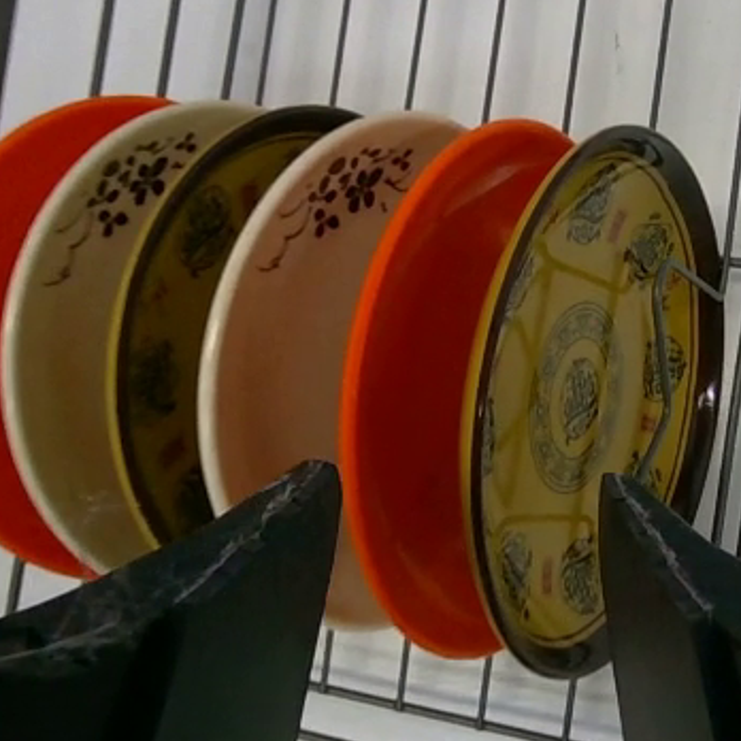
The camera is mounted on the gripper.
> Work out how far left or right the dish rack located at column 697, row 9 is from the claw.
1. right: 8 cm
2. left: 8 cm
1.
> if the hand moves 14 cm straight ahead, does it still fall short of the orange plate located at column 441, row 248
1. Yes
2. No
2.
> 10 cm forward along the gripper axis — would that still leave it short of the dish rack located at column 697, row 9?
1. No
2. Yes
2.
